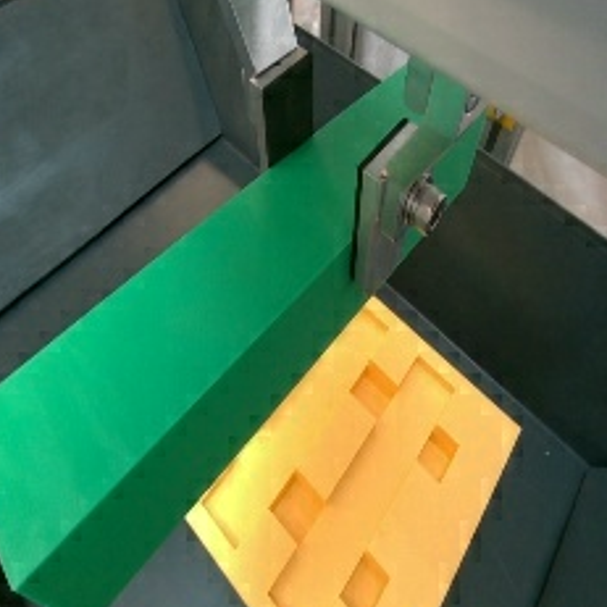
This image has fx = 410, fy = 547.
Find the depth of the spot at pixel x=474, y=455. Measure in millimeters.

341 millimeters.

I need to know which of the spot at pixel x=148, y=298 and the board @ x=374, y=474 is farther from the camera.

The board @ x=374, y=474.

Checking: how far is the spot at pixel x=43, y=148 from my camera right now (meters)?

0.467 meters.

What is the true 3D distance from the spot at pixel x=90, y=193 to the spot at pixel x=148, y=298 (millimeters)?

448 millimeters.

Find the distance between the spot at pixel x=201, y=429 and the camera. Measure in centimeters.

10.3 centimeters.

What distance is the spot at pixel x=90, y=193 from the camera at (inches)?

19.4 inches.

